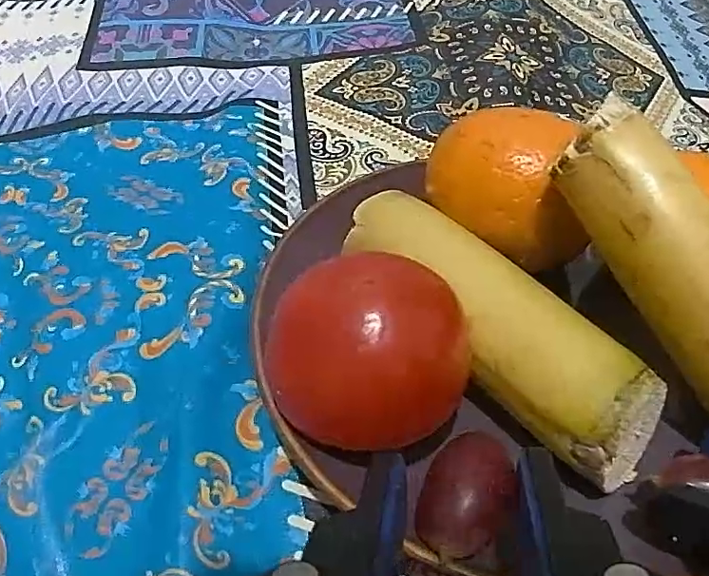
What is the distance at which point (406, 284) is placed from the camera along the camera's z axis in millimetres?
134

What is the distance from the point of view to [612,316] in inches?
7.46

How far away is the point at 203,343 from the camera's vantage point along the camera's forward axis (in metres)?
0.176

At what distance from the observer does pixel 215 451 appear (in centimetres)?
15.5

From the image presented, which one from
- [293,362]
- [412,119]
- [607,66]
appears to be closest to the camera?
[293,362]

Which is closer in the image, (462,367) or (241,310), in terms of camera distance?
(462,367)

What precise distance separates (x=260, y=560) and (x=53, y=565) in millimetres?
63

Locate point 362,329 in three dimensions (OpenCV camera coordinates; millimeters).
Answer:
(2, 9, 127)

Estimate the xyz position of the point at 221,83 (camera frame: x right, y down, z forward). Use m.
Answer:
(-0.075, -0.111, 0.301)

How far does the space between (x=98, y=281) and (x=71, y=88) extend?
0.149m

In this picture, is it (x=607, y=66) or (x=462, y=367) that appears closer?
(x=462, y=367)

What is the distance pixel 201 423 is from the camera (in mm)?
160

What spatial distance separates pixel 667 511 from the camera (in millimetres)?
110

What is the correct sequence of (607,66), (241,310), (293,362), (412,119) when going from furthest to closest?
(607,66) > (412,119) > (241,310) > (293,362)

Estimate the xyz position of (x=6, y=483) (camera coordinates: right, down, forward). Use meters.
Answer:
(-0.109, 0.056, 0.148)

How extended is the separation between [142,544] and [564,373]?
120mm

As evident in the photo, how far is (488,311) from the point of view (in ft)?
0.500

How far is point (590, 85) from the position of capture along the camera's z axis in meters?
0.304

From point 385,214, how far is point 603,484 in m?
0.102

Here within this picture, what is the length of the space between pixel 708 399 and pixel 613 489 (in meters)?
0.037

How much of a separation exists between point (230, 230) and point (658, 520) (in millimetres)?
167

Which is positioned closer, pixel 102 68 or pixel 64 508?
pixel 64 508

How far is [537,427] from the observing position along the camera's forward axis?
140 millimetres
